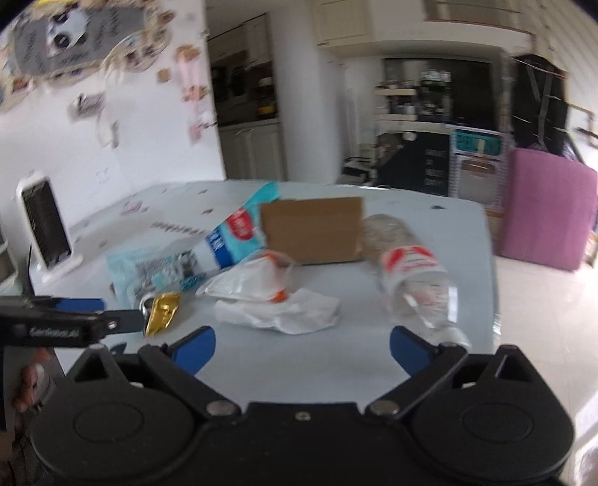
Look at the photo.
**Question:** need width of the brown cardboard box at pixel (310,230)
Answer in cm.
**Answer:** 12.1

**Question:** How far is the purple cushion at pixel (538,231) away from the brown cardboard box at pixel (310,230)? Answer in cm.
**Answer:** 189.3

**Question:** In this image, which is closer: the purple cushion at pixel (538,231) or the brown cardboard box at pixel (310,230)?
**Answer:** brown cardboard box

